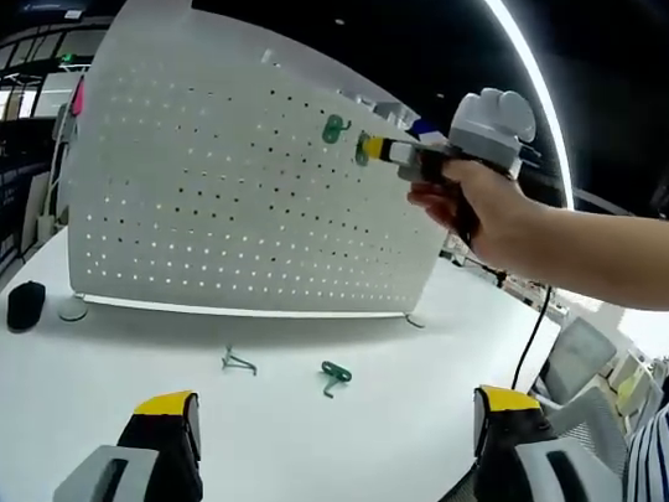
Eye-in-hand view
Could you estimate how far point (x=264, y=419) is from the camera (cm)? 22.4
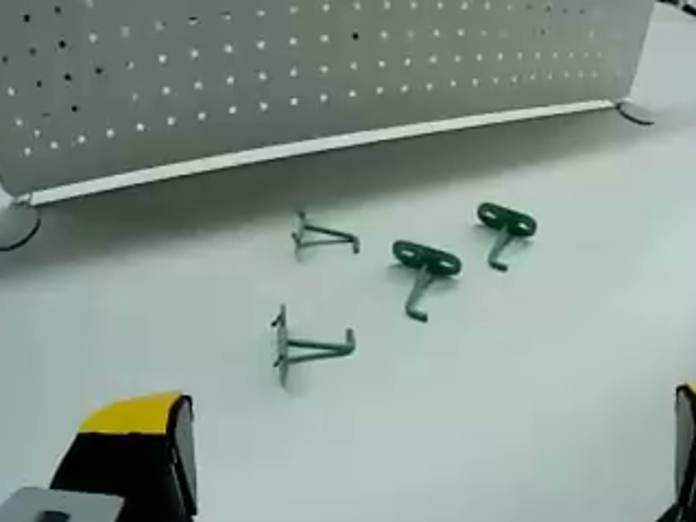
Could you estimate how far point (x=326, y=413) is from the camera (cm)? 22.5
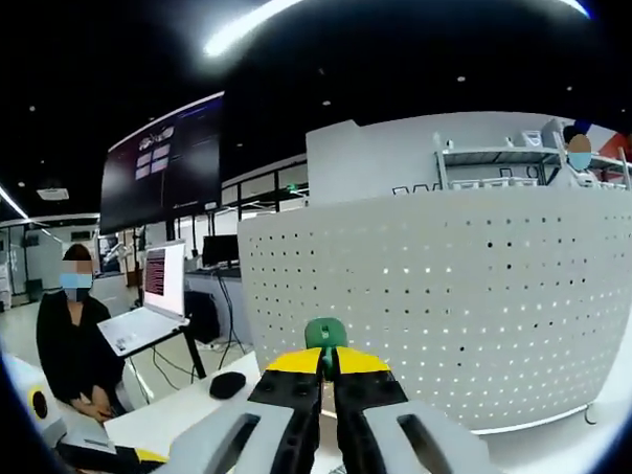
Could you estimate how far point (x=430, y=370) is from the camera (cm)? 22.4
